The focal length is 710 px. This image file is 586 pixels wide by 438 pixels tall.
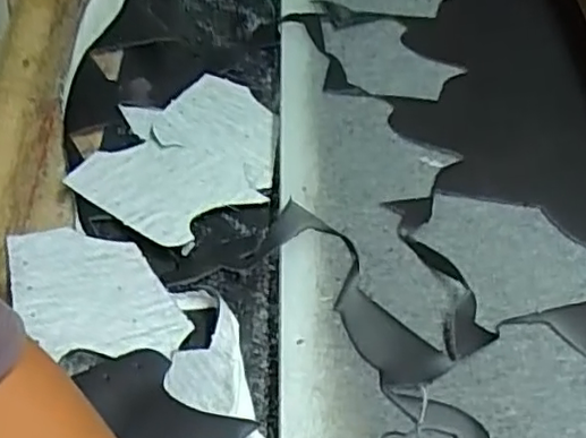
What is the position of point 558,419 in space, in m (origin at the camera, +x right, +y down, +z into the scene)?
(0.162, 0.123, 0.433)

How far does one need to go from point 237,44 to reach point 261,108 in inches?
3.47

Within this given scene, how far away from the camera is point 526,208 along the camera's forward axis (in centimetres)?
53.4

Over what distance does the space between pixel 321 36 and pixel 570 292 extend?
0.30 meters

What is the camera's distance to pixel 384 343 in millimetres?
459

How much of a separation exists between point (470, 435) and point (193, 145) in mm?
306

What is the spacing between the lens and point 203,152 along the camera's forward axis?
0.57 meters

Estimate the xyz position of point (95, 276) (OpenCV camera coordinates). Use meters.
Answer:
(-0.134, 0.039, 0.482)

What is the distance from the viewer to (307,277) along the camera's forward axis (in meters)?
0.49

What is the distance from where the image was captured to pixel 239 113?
60.3cm

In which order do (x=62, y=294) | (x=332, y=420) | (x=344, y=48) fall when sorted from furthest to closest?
(x=344, y=48), (x=62, y=294), (x=332, y=420)

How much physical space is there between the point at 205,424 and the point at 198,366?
40mm

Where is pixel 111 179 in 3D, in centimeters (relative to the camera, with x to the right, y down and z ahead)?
(-13.6, -3.0, 53.1)

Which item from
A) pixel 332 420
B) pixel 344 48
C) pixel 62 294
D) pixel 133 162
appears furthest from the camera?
pixel 344 48

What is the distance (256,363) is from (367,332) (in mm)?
79

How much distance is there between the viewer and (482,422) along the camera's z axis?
43.0 centimetres

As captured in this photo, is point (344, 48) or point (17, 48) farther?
point (344, 48)

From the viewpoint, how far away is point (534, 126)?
2.091 ft

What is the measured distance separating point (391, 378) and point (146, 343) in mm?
162

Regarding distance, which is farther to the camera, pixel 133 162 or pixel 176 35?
pixel 176 35

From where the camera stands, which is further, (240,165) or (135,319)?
(240,165)

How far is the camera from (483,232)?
51.9 cm

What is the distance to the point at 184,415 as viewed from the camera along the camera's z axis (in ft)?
1.44
